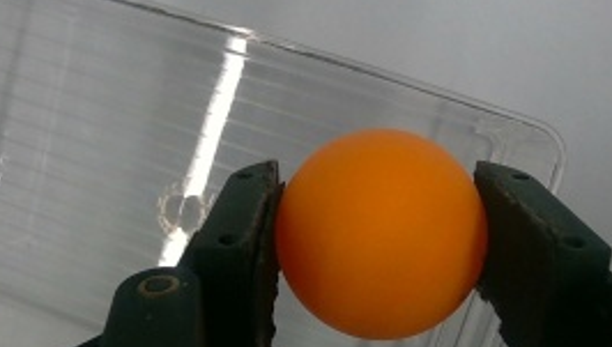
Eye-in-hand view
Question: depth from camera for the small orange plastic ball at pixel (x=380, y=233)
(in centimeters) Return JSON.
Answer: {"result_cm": 7.8}

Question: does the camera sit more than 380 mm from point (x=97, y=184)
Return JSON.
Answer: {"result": false}

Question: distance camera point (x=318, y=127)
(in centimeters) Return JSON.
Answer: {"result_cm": 21.6}

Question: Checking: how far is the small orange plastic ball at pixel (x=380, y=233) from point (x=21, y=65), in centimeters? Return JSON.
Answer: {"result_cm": 22.6}

